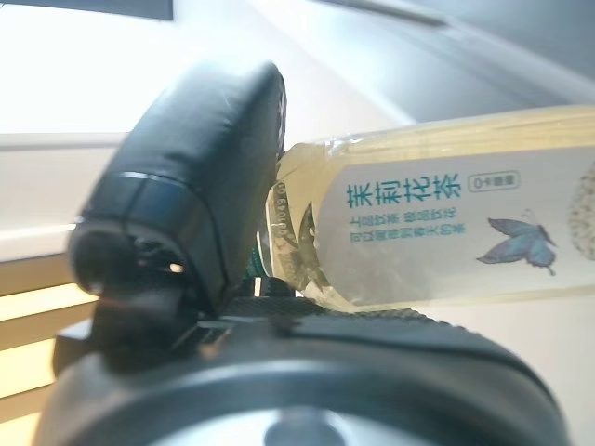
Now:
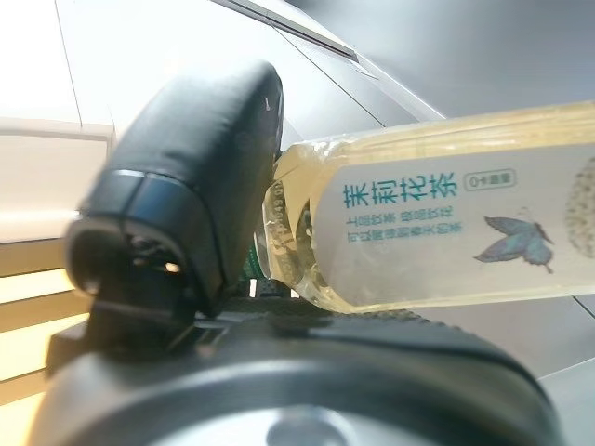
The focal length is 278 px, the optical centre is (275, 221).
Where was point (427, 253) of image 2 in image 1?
moved
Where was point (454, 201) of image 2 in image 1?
moved
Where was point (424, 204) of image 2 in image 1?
moved
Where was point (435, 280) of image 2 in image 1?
moved
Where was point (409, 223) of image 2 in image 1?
moved
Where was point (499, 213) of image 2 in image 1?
moved
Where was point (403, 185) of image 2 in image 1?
moved
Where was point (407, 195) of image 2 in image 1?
moved
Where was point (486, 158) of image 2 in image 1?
moved
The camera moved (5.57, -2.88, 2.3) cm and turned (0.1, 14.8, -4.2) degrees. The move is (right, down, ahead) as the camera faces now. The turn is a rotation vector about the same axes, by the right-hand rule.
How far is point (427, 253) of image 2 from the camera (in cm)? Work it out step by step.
In image 1: it moved, so can't triangulate
Depth by eye ≈ 8.1 cm
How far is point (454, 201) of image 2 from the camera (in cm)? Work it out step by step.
In image 1: it moved, so can't triangulate
Depth by eye ≈ 7.9 cm
